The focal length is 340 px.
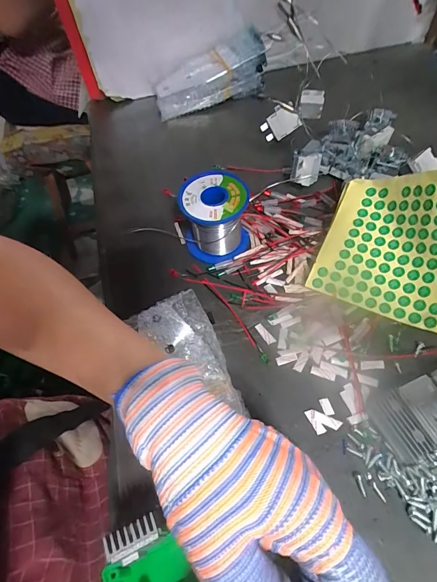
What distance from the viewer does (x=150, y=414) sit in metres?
0.157

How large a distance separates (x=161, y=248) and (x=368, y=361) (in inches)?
9.17

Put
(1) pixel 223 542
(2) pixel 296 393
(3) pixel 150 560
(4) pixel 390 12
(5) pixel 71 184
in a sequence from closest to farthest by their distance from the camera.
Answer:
(1) pixel 223 542 < (3) pixel 150 560 < (2) pixel 296 393 < (4) pixel 390 12 < (5) pixel 71 184

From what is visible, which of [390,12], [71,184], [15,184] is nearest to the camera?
[390,12]

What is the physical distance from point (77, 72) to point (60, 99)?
0.279ft

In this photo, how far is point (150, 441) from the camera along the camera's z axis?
0.157 metres

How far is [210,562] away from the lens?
0.132m

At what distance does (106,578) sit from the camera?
0.665 ft

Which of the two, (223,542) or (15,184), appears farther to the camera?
(15,184)

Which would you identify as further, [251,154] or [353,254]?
[251,154]

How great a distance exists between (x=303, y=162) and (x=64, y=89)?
84.8 centimetres

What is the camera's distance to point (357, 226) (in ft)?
1.074

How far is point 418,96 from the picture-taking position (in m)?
0.467

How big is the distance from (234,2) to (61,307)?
0.654 m

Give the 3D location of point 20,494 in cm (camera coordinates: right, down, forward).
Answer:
(-16.7, 17.2, 28.9)

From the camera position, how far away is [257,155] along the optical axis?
472mm

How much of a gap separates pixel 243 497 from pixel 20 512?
24.2 centimetres

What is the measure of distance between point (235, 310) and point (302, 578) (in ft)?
0.659

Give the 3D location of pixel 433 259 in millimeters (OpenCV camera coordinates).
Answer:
(181, -27, 288)

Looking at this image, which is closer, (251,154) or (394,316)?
(394,316)

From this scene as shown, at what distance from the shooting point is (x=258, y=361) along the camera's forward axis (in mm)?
288

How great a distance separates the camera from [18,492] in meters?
0.289

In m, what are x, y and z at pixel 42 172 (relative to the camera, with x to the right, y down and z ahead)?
(-0.551, -0.371, 1.075)
